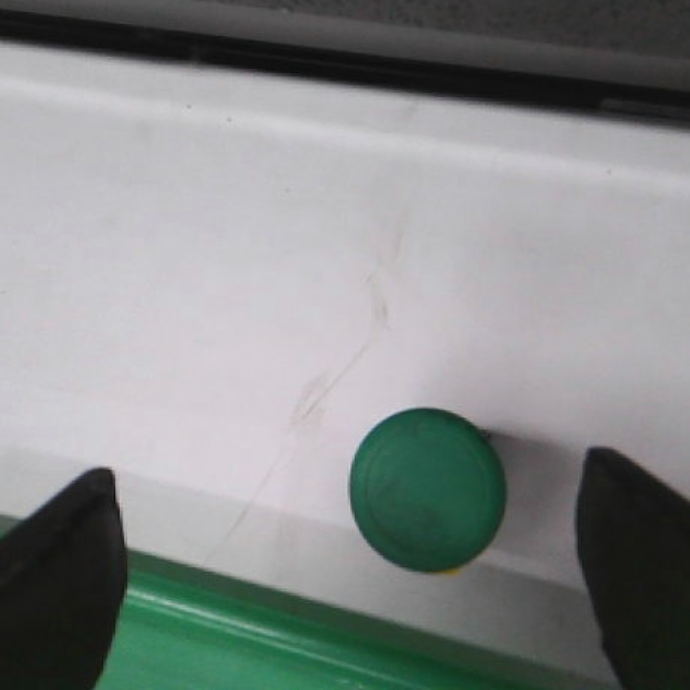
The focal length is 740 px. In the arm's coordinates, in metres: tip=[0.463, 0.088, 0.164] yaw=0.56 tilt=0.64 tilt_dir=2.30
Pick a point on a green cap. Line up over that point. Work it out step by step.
Green cap: pixel (430, 488)
Going straight down, the gripper lands at: (394, 516)
Error right in the image ≈ 0.010 m
Error up in the image ≈ 0.006 m
Image right, in the arm's axes = (cos(yaw), sin(yaw)) = (cos(0.56), sin(0.56)) = (0.847, 0.531)
Image up, in the arm's axes = (-sin(yaw), cos(yaw)) = (-0.531, 0.847)
Move = error right · image right + error up · image up = 0.010 · (0.847, 0.531) + 0.006 · (-0.531, 0.847) = (0.005, 0.010) m
New position = tip + move = (0.463, 0.088) + (0.005, 0.010) = (0.468, 0.098) m
Length of the move = √(0.005² + 0.010²) = 0.011 m
Lined up to begin with (within 0.02 m)? 0.011 < 0.02, so yes
